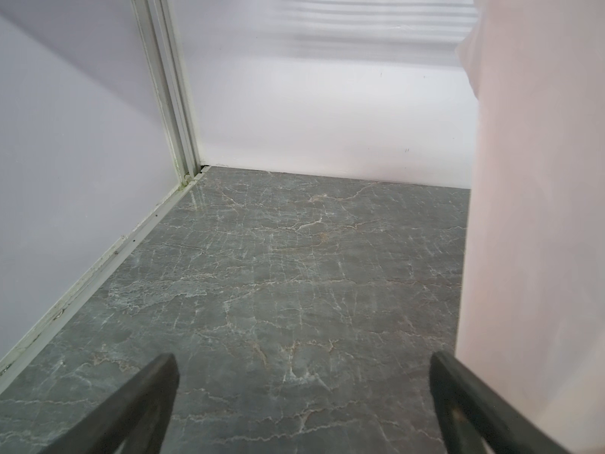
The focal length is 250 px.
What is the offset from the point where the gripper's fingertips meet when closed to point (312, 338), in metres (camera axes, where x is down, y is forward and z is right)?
(0.041, 0.128, 0.011)

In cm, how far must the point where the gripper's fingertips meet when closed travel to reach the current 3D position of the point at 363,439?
11.9

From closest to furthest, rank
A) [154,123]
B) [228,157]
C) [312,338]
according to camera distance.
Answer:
[312,338]
[154,123]
[228,157]

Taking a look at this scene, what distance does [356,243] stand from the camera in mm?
319

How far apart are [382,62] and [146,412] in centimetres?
44.1

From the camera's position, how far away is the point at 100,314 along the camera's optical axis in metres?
0.235

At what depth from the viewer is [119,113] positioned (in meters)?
0.337

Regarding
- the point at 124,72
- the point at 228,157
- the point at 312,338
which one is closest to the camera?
the point at 312,338

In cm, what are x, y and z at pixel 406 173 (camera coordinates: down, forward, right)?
(-8.9, 45.6, 18.5)

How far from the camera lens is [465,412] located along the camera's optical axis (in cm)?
7.6

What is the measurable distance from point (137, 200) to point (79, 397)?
0.879 feet

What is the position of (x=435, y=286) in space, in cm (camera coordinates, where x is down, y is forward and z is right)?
(5.8, 27.0, 13.9)

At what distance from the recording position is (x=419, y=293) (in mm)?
263

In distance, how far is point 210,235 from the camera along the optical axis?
0.323 m

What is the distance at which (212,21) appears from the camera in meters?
0.370

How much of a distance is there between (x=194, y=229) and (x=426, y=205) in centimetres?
33.4

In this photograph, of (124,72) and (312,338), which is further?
(124,72)

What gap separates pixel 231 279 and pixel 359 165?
302mm

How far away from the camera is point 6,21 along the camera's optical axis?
21.4cm

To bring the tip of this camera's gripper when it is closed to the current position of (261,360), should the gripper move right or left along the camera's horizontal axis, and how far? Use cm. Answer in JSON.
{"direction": "left", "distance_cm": 3.1}

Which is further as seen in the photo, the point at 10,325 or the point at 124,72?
the point at 124,72

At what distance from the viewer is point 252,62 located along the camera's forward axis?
394 mm

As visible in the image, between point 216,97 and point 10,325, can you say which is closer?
point 10,325

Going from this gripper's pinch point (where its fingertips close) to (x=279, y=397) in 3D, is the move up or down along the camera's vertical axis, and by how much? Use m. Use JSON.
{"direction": "down", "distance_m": 0.067}

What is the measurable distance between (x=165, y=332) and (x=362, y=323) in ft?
0.578

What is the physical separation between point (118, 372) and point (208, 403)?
0.256 ft

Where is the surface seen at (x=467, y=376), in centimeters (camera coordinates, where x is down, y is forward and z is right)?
(4.3, 8.0, 5.1)
